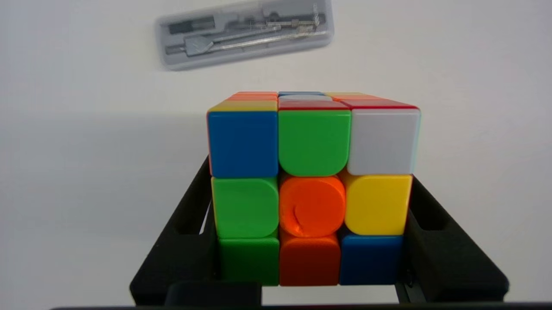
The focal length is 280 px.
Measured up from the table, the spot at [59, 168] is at 0 centimetres.
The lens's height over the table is 22 centimetres.
